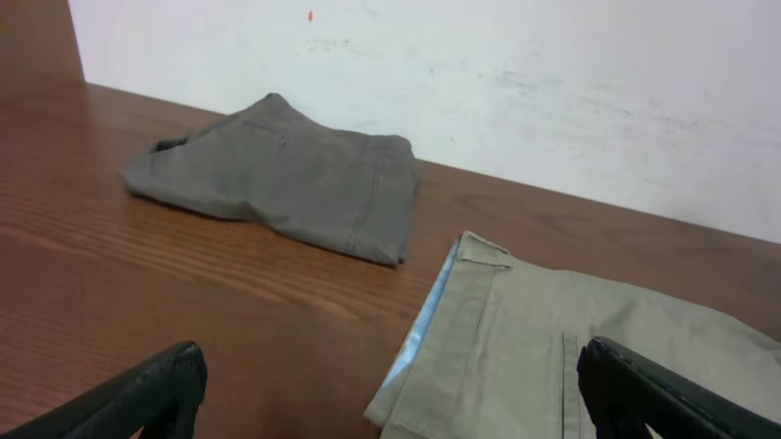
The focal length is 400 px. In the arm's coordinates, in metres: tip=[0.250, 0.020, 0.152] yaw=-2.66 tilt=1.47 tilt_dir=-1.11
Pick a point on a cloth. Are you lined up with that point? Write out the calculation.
Cloth: at (481, 383)
Where the gripper would land, going straight down: below the picture
Gap right in the picture ≈ 0.102 m
Gap up in the picture ≈ 0.120 m
Picture right, in the arm's axes = (cos(yaw), sin(yaw)) = (cos(-2.66), sin(-2.66)) = (-0.886, -0.463)
Picture up, in the arm's axes = (-sin(yaw), cos(yaw)) = (0.463, -0.886)
Move = gap right * picture right + gap up * picture up = 0.102 * (-0.886, -0.463) + 0.120 * (0.463, -0.886) = (-0.035, -0.154) m
Target = tip + move = (0.250, 0.020) + (-0.035, -0.154) = (0.215, -0.134) m
Length of the move = sqrt((-0.035)^2 + (-0.154)^2) = 0.158 m
Lined up (within 0.02 m)? 0.158 >= 0.02, so no
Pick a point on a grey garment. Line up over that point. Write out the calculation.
Grey garment: at (272, 170)
Where the gripper would land, going straight down: below the picture
Gap right in the picture ≈ -0.103 m
Gap up in the picture ≈ 0.318 m
Picture right, in the arm's axes = (cos(yaw), sin(yaw)) = (cos(-2.66), sin(-2.66)) = (-0.886, -0.463)
Picture up, in the arm's axes = (-sin(yaw), cos(yaw)) = (0.463, -0.886)
Move = gap right * picture right + gap up * picture up = -0.103 * (-0.886, -0.463) + 0.318 * (0.463, -0.886) = (0.238, -0.234) m
Target = tip + move = (0.250, 0.020) + (0.238, -0.234) = (0.488, -0.214) m
Length of the move = sqrt(0.238^2 + (-0.234)^2) = 0.334 m
Lined up to begin with (within 0.02 m)? 0.334 >= 0.02, so no
